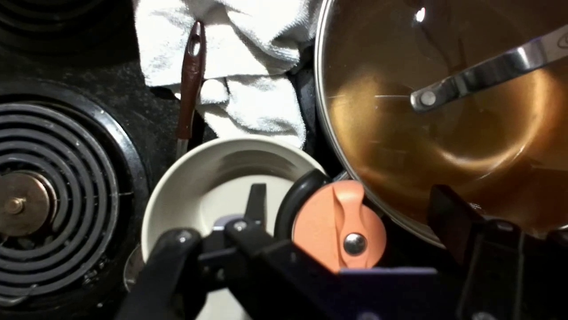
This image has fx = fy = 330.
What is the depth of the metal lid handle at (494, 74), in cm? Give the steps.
Actual size ≈ 1.4 cm
Edge pixels: (487, 59), (498, 84)
Size in the image = sqrt((498 - 487)^2 + (84 - 59)^2) = 27 px
Depth = focal length * actual size / size in the image = 330 * 1.4 / 27 = 17.1 cm
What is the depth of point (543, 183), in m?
0.260
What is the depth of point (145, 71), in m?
0.285
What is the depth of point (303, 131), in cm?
28.8
